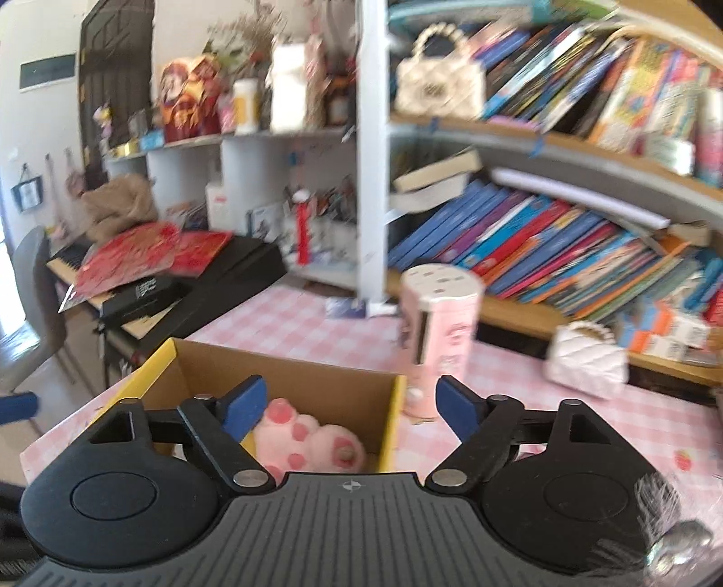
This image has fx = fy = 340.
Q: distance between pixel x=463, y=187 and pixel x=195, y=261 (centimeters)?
About 52.9 cm
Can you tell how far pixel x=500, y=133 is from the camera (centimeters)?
About 38.7 cm
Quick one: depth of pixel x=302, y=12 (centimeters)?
About 56.7 cm
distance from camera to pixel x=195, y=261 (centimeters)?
About 64.5 cm
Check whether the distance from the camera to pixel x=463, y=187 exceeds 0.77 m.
No
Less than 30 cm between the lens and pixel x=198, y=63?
No
